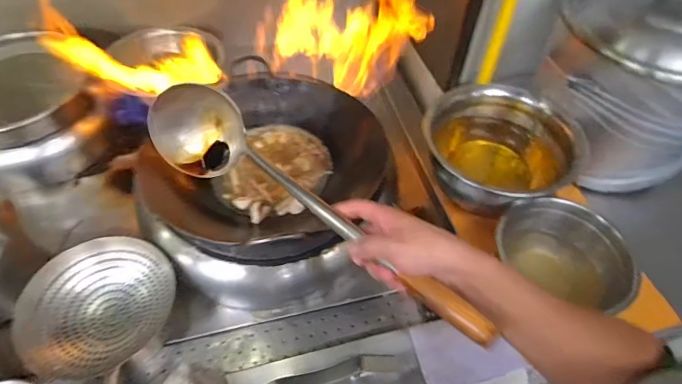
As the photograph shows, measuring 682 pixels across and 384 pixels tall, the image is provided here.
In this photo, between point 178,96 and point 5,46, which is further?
point 5,46

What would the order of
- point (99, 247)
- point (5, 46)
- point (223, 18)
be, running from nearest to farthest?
point (99, 247), point (5, 46), point (223, 18)

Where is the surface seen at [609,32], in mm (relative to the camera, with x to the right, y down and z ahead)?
(495, -294, 752)

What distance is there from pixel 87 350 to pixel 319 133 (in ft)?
1.87

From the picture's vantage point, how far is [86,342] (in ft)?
2.24

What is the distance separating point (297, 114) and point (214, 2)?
19.76 inches

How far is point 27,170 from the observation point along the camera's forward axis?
0.91m

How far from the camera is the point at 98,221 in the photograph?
921mm

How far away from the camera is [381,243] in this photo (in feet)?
1.42

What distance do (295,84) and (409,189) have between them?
1.261ft

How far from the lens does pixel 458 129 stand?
79.9cm

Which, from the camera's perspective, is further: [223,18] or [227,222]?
[223,18]

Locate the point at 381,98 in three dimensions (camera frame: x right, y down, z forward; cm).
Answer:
(10.4, -24.3, 106.0)

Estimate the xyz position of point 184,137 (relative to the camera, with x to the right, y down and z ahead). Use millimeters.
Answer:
(-231, -80, 604)

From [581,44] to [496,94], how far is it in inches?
6.31

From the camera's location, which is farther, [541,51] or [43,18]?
[541,51]

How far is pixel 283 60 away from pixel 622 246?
720 millimetres

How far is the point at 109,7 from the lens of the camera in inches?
41.15

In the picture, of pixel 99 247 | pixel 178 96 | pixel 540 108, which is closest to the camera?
pixel 178 96

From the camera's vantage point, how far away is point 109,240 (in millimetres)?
710

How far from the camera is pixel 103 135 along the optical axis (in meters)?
0.97

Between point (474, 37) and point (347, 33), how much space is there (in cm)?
26.8

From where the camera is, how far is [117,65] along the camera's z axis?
0.78m
